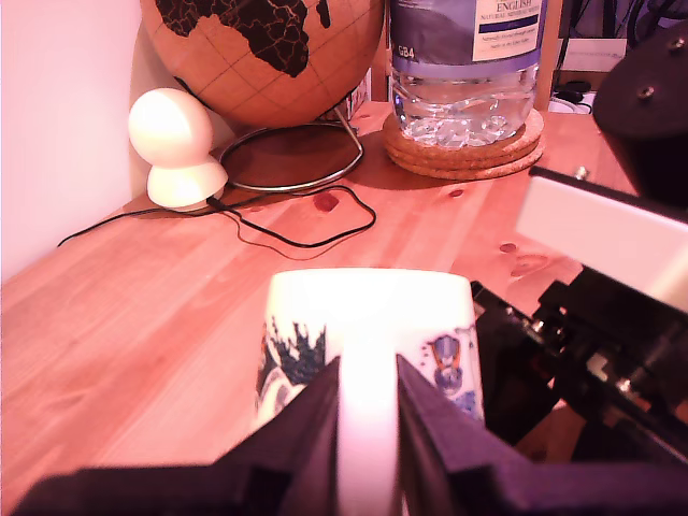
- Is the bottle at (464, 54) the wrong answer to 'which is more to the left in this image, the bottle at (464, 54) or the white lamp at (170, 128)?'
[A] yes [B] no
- [A]
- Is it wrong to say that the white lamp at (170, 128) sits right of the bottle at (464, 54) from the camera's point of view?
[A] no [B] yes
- [B]
